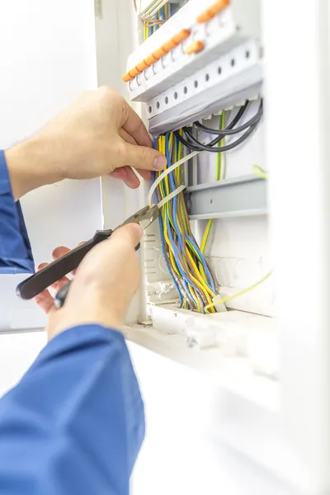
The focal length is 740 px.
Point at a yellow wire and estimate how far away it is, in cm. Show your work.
Location: (238, 293)
Endpoints: (204, 310), (272, 271)
Size in pixels = √((272 − 204)² + (310 − 271)²) = 78 px
Actual size ≈ 10.5 cm
Distance = focal length × actual size / size in pixels = 740 × 10.5 / 78 = 99.6 cm
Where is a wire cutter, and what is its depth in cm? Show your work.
Location: (76, 259)
Endpoints: (21, 297), (157, 206)
Size in pixels = √((157 − 21)² + (297 − 206)²) = 164 px
Actual size ≈ 19.7 cm
Distance = focal length × actual size / size in pixels = 740 × 19.7 / 164 = 88.9 cm
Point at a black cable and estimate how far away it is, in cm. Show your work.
Location: (217, 148)
Endpoints: (182, 143), (254, 129)
Size in pixels = √((254 − 182)² + (143 − 129)²) = 73 px
Actual size ≈ 9.6 cm
Distance = focal length × actual size / size in pixels = 740 × 9.6 / 73 = 97.3 cm
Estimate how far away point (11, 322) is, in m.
1.03
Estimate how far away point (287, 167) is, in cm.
70.7
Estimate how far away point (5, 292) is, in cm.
102.0
